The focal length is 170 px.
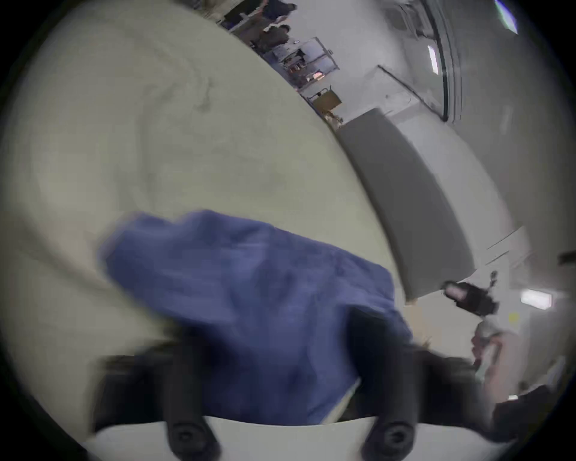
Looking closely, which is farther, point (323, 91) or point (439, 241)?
point (323, 91)

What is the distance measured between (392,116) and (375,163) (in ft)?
24.442

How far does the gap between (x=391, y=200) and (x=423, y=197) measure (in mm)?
215

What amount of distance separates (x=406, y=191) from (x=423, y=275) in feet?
1.706

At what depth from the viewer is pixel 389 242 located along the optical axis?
906 mm

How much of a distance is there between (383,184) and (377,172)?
0.111 meters

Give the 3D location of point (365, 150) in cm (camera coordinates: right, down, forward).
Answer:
(58.9, -61.2, 112.2)

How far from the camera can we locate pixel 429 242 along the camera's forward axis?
756mm

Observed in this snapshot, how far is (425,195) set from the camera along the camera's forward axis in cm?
80.4

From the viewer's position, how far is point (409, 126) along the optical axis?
5501 millimetres

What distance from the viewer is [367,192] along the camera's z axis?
1064 mm

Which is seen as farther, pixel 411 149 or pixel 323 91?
pixel 323 91

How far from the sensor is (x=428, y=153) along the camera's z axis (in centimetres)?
488.4

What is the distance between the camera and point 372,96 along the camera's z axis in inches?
221.90

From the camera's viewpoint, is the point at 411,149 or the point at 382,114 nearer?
the point at 411,149

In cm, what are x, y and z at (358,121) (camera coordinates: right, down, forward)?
(60.6, -95.3, 120.9)

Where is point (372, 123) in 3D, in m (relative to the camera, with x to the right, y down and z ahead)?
(0.693, -0.886, 1.117)

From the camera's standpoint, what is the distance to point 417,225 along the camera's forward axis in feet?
2.687

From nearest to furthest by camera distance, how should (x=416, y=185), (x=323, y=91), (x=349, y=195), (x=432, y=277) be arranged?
(x=349, y=195), (x=432, y=277), (x=416, y=185), (x=323, y=91)

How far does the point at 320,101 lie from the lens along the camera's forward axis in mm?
4341

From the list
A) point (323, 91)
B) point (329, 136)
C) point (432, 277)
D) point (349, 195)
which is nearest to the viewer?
point (349, 195)

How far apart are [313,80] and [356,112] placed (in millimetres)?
2739

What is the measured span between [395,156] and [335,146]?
1.443ft
